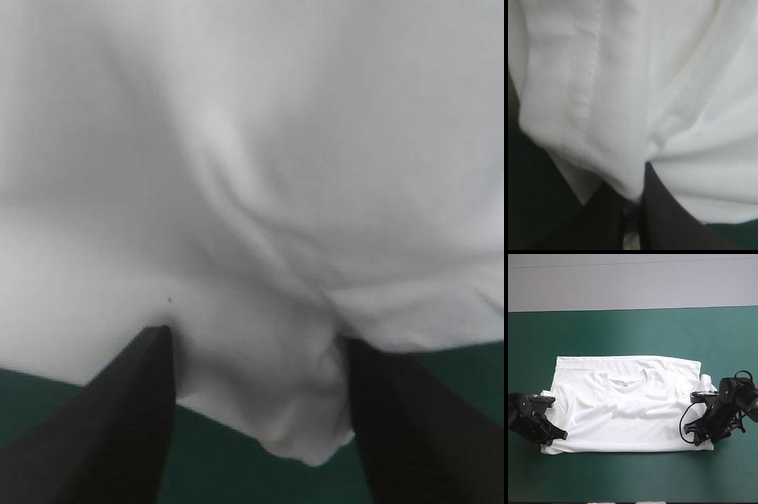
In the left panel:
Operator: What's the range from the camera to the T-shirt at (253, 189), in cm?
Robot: Roughly 11.1 cm
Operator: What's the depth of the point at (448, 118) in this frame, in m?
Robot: Roughly 0.095 m
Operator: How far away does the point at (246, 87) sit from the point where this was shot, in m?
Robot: Roughly 0.101 m
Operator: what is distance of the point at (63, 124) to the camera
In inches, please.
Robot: Roughly 4.5 in
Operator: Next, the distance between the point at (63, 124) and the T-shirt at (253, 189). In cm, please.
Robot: Roughly 4.5 cm
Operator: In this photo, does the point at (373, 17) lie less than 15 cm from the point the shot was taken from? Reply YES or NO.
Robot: YES
